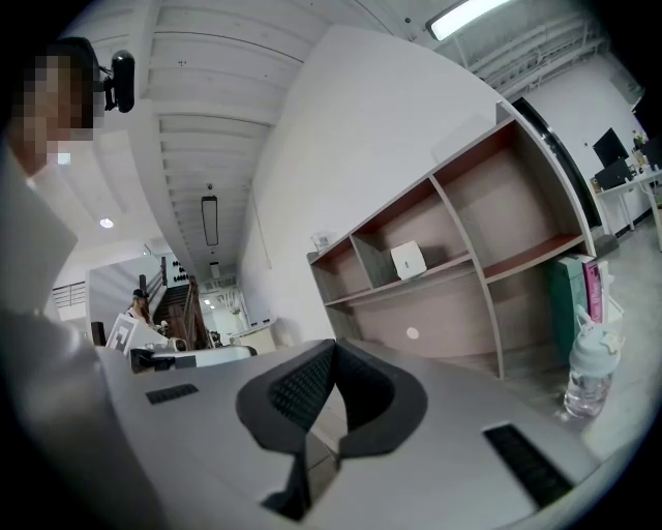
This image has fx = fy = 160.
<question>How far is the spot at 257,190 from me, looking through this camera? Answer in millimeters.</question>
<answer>About 1741 mm</answer>
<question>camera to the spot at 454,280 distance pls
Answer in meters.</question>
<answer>About 0.412 m</answer>
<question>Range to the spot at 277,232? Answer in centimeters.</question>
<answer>About 136.1 cm</answer>
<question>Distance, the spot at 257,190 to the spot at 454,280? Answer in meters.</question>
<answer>About 2.122 m</answer>
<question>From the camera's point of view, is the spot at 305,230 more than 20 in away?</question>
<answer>Yes</answer>
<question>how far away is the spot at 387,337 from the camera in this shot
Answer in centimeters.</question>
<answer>About 63.9 cm</answer>
